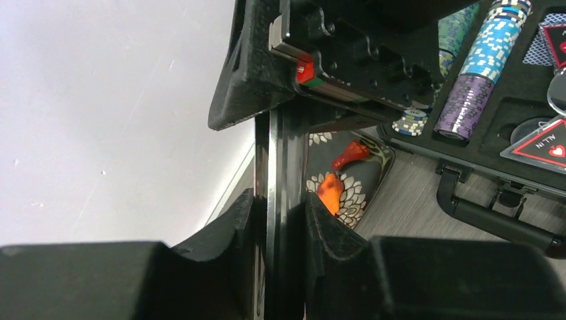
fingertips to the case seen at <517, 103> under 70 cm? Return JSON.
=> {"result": true}
